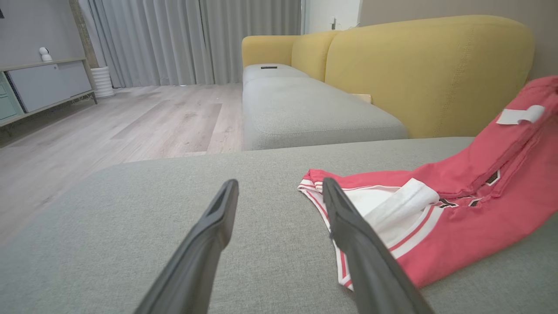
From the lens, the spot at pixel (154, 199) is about 31.7cm away.
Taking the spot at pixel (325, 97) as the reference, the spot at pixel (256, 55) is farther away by 175.1cm.
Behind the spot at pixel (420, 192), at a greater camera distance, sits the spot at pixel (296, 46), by 215.9cm.
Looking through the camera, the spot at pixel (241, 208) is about 29.0cm away.
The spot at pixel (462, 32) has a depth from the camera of 59.0cm.
